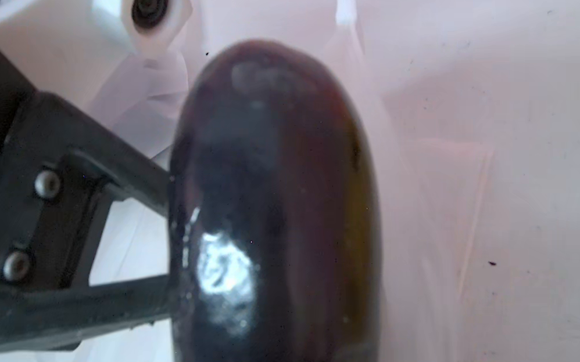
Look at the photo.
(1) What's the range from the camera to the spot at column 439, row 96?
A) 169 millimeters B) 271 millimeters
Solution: B) 271 millimeters
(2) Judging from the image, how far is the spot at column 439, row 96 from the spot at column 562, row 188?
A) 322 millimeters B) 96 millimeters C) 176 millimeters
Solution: B) 96 millimeters
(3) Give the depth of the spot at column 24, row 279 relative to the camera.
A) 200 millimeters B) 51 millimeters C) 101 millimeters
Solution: C) 101 millimeters
